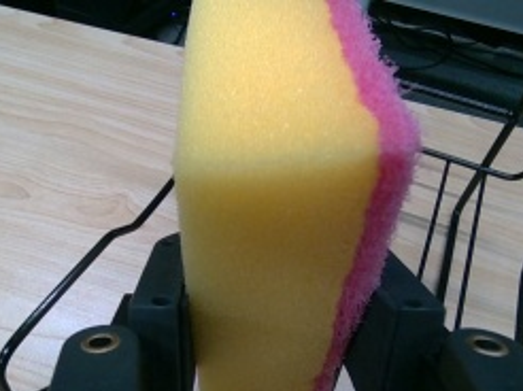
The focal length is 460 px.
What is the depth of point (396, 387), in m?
0.078
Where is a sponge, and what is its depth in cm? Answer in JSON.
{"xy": [296, 134], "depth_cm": 4.8}
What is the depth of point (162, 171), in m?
0.264
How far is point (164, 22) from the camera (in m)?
1.543
